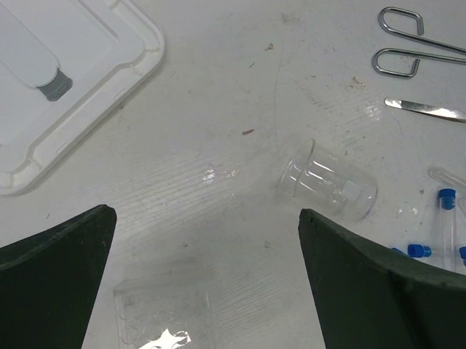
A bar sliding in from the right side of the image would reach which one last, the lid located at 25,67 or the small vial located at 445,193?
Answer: The lid
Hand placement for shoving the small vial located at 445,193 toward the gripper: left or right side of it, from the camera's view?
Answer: Right
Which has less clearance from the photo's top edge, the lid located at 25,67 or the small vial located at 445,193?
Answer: The lid
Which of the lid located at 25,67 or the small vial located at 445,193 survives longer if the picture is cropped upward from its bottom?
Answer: The lid
